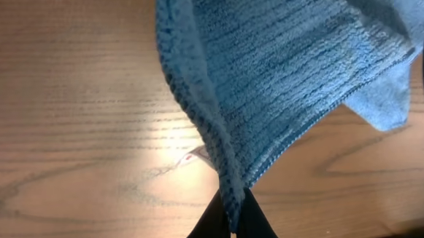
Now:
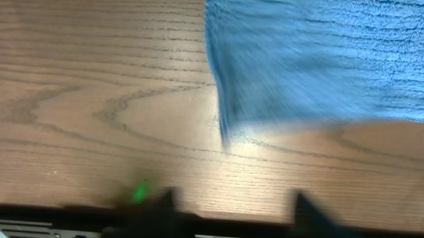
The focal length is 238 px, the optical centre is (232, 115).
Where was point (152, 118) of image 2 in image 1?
[50, 200]
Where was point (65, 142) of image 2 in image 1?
out of view
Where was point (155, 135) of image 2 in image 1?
[55, 217]
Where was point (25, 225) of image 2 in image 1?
out of view
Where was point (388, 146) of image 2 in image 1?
[277, 187]
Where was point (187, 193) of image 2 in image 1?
out of view
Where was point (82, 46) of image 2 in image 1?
out of view
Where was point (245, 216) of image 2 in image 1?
out of view
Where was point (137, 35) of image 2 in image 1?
[20, 126]
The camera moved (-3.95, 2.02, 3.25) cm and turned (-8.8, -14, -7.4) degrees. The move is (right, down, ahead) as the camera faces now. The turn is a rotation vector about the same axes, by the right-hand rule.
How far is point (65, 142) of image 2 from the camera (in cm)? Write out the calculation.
Same point in image 1: out of view, so can't triangulate
Depth ≈ 25.4 cm
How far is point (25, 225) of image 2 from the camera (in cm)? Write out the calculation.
Same point in image 1: out of view, so can't triangulate
Depth ≈ 34.3 cm
